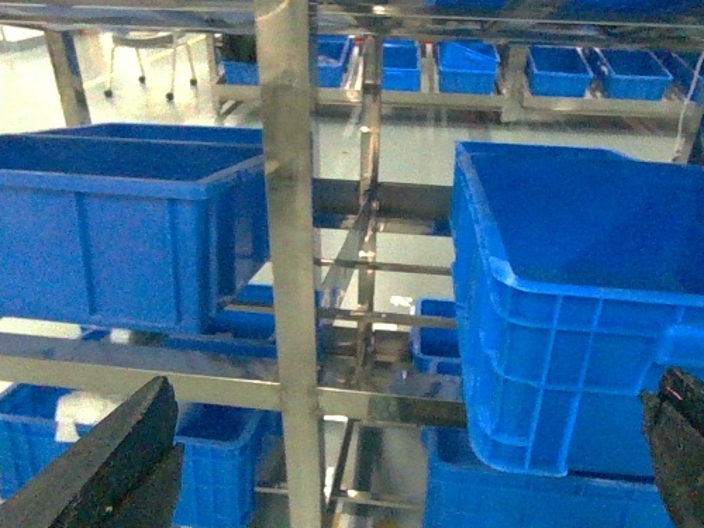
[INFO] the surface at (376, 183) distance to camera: 121.5 centimetres
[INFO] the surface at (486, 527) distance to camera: 81.5 centimetres
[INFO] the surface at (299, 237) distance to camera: 48.4 centimetres
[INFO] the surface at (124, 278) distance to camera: 61.3 centimetres
